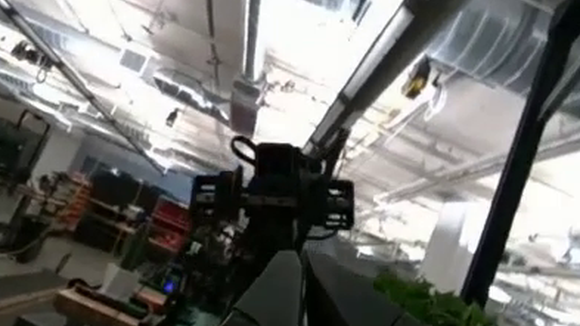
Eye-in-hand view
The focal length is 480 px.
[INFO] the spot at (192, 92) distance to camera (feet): 19.0
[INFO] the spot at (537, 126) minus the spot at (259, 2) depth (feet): -9.0
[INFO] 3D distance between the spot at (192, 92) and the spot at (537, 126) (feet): 17.2
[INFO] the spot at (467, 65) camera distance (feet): 9.1
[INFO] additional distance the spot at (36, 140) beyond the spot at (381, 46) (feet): 11.4
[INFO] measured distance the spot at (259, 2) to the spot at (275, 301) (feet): 12.3
